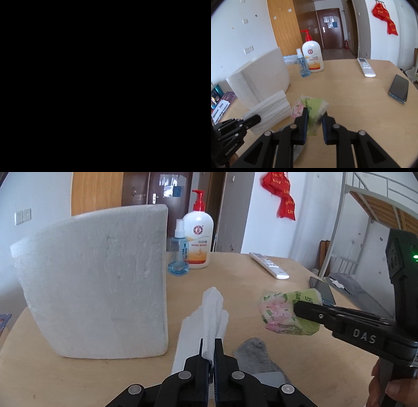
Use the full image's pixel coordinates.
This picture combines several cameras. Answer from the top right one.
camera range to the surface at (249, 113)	128 millimetres
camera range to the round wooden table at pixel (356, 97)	224 millimetres
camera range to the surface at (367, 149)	42 millimetres
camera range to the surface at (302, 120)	87 millimetres
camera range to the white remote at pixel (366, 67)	312 millimetres
